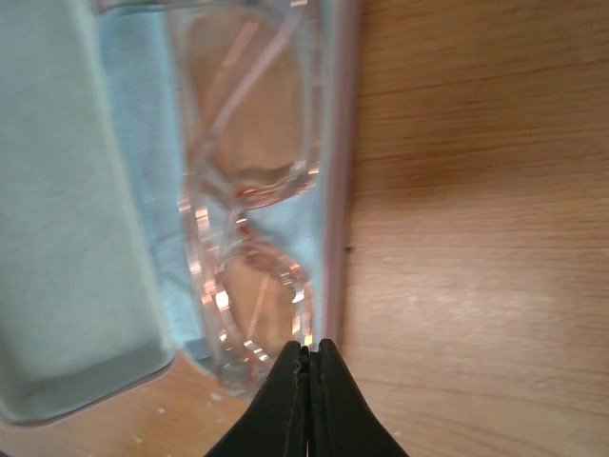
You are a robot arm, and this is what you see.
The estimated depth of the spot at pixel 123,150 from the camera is 127mm.
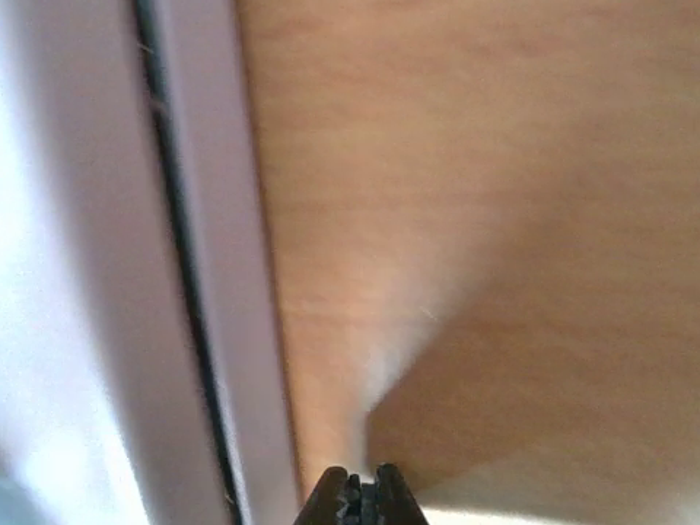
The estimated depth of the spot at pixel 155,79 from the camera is 66mm.
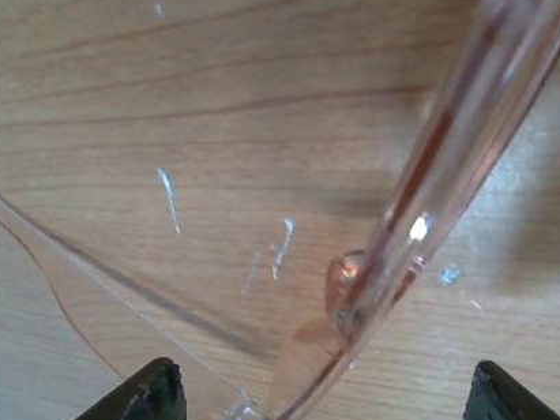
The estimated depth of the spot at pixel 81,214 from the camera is 151mm.
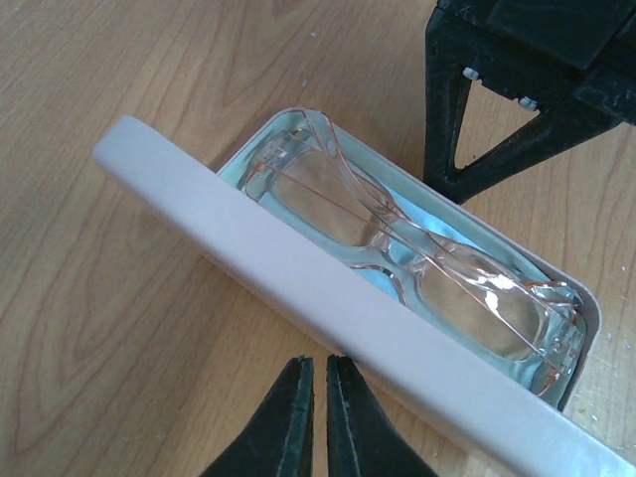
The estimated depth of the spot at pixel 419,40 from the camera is 223mm.
